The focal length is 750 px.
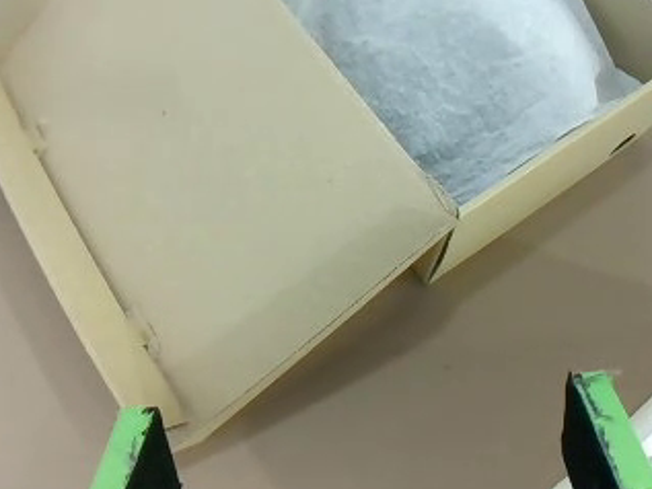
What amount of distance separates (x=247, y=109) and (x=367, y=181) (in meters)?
0.09

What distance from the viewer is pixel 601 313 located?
476mm

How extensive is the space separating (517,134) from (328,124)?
0.422ft

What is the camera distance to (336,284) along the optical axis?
39.6 cm

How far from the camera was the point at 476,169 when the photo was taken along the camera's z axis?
45.1cm

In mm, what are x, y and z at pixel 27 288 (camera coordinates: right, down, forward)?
(-203, 31, 480)

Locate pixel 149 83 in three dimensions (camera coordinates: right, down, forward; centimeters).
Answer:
(-11.4, -10.2, 46.1)

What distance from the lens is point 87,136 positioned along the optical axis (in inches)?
19.16

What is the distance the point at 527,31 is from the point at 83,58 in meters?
0.30

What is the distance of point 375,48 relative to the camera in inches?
18.11

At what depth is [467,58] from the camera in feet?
1.50

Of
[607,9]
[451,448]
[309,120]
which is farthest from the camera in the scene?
[607,9]

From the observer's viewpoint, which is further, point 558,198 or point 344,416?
point 558,198

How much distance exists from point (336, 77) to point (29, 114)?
10.20 inches

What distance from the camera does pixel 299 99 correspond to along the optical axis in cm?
41.1

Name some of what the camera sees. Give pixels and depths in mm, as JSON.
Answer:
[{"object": "box", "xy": [541, 179], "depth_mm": 424}]

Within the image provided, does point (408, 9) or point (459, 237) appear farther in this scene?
point (408, 9)

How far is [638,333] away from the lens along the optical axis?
18.51 inches
